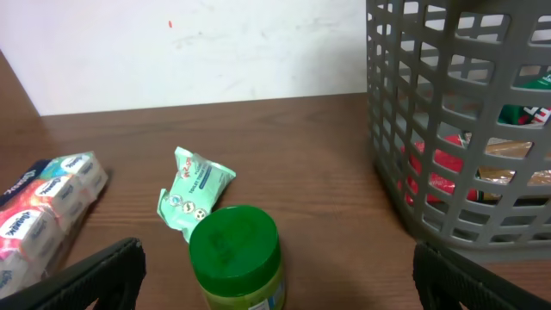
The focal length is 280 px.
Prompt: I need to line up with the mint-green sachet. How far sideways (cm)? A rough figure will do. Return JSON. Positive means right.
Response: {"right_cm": -9}

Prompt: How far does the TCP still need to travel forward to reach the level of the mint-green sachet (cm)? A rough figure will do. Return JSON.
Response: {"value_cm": 19}

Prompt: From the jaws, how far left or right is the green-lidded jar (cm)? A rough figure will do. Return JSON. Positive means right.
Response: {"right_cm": -3}

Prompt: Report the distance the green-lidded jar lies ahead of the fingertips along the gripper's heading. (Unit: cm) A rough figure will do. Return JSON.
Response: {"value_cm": 8}

